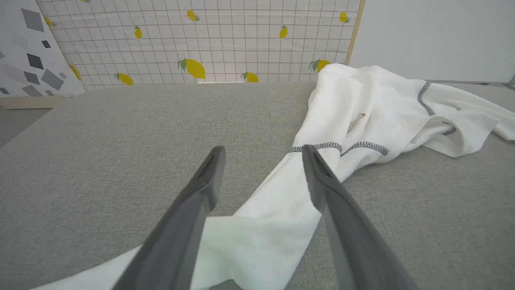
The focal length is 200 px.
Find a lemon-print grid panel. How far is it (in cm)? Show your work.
Pixel: (193, 40)
Edges: (58, 45), (353, 45)
Apparent size = 353 - 58 = 295 px
Physical size: about 127.3 cm
Distance from the camera = focal length * physical size / apparent size = 200 * 127.3 / 295 = 86.3 cm
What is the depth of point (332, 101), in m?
0.292
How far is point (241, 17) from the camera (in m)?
0.765
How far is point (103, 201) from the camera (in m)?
0.194
